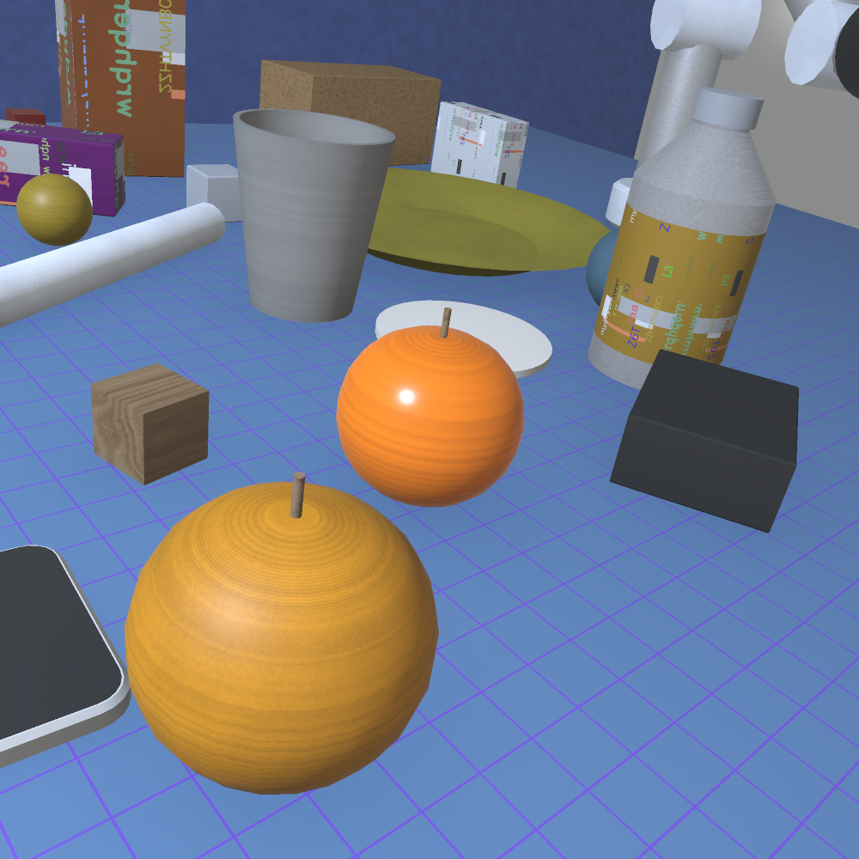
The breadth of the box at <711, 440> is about 6.3 centimeters.
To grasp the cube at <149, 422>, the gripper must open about 4.0 centimeters.
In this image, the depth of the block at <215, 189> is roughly 56.1 centimeters.
